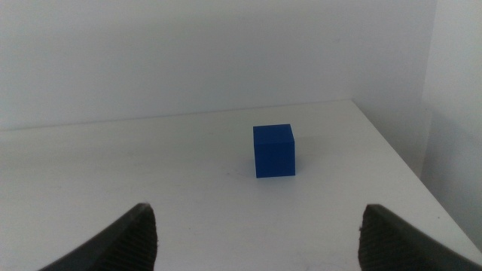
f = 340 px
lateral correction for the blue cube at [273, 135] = right
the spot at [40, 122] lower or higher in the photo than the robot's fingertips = higher
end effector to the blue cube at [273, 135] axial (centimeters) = 32
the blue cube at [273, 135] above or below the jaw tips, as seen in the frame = above
